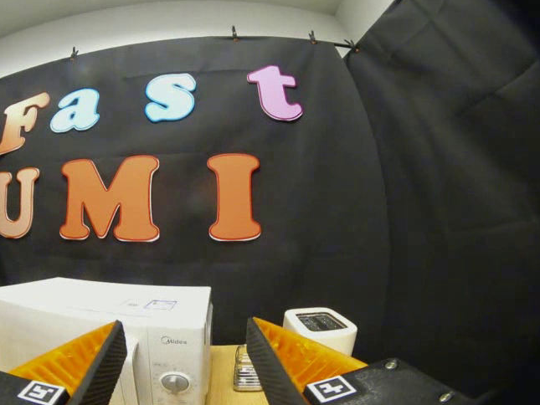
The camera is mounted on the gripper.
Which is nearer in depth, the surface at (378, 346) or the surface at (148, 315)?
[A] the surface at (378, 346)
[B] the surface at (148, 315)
B

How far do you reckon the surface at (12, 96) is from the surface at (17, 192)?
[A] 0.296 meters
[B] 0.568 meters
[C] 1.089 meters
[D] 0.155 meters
B

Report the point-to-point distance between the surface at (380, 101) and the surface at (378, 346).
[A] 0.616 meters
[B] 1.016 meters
B

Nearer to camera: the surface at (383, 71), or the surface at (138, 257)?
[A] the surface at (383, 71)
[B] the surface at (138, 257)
B

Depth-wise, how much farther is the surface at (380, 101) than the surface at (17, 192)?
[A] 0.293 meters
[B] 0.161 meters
A

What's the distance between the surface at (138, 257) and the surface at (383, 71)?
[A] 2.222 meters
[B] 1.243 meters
B

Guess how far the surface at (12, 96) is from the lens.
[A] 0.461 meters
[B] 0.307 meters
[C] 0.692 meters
C

